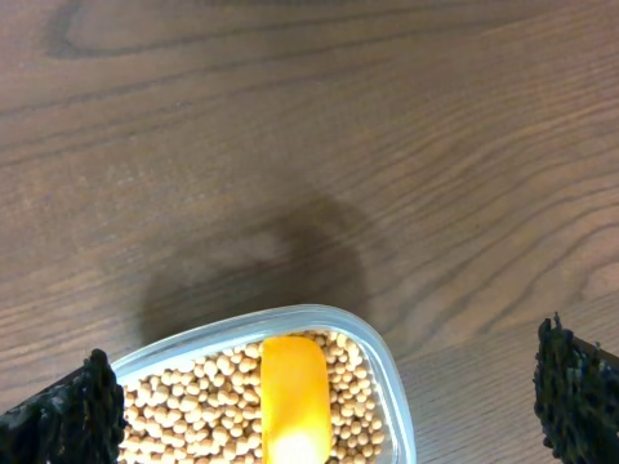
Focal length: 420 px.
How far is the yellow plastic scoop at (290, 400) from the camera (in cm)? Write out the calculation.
True size ~ 3.2 cm
Opposite edges: (261, 400), (329, 400)
Apparent size = 329 - 261 = 68 px
Distance from the camera = focal length * true size / apparent size = 420 * 3.2 / 68 = 19.8 cm
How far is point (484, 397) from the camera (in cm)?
29.1
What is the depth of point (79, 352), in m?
0.263
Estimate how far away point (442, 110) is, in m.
0.282
